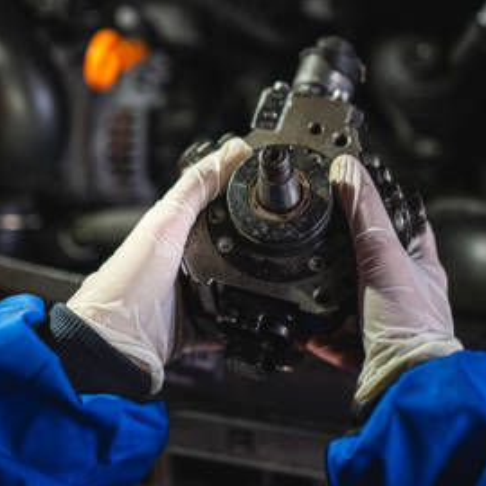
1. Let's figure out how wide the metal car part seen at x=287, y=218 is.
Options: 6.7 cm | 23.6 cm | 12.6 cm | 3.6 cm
12.6 cm
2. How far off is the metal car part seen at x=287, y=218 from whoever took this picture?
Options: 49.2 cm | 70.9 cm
49.2 cm
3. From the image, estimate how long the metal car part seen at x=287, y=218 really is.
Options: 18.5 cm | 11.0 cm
18.5 cm
